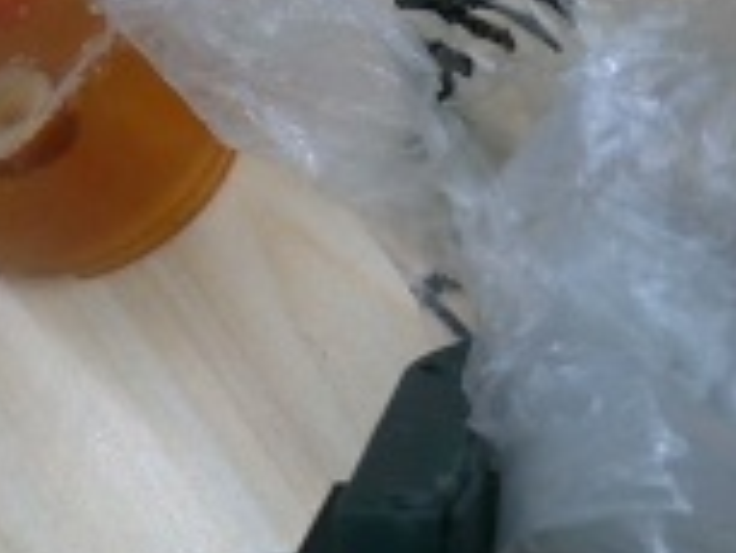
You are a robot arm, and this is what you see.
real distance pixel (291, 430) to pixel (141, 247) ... 35 mm
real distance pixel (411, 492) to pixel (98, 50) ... 68 mm
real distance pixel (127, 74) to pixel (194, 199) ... 33 mm
